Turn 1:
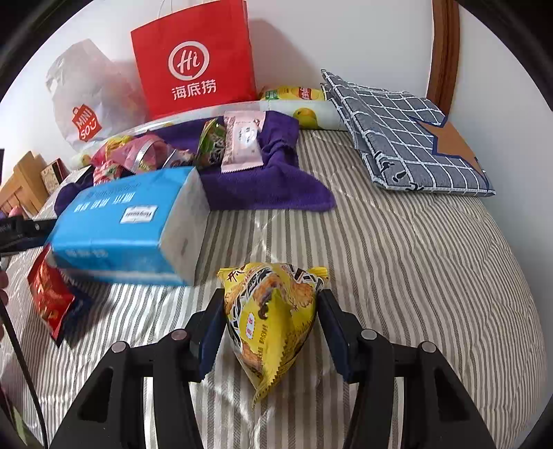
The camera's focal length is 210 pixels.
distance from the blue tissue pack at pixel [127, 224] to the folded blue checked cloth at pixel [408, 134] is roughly 0.370m
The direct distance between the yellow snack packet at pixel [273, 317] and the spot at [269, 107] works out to 0.344m.
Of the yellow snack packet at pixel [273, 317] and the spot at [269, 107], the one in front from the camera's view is the yellow snack packet at pixel [273, 317].
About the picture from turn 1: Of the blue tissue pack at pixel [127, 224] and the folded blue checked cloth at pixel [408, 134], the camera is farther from the folded blue checked cloth.
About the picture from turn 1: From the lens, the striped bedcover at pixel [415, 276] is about 0.146m away.
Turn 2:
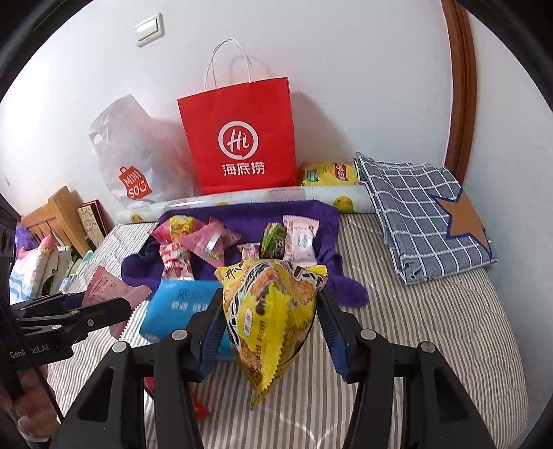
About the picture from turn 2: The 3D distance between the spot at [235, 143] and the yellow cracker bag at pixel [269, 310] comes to 0.395m.
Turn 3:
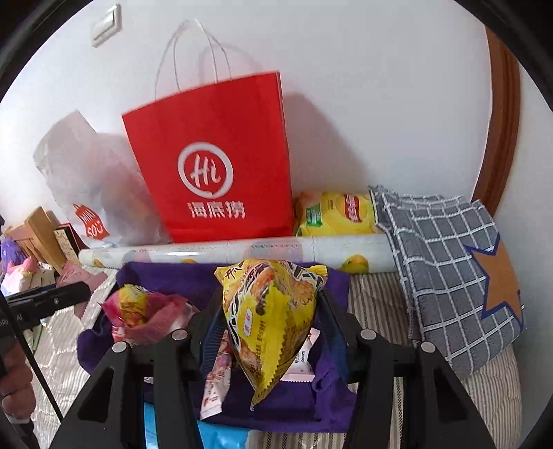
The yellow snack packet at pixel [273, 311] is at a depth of 0.084m.
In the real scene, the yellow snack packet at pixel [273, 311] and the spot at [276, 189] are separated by 0.214m, point to point.
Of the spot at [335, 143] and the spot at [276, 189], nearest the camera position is the spot at [276, 189].
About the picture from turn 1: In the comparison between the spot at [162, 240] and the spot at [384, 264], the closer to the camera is the spot at [162, 240].
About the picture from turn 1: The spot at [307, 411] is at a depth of 0.092m.
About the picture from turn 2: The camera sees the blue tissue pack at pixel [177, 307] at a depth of 0.215m.
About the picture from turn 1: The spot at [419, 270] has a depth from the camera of 0.149m.
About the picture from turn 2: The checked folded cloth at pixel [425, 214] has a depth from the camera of 0.334m.
